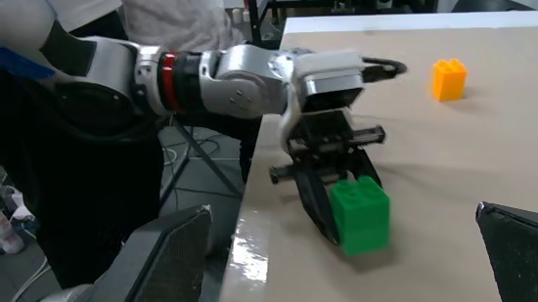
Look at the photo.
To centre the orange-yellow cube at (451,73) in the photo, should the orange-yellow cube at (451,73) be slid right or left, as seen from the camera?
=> left
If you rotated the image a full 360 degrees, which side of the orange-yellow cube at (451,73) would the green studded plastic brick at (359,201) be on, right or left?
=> left
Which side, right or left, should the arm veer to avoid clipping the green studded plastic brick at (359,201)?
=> left
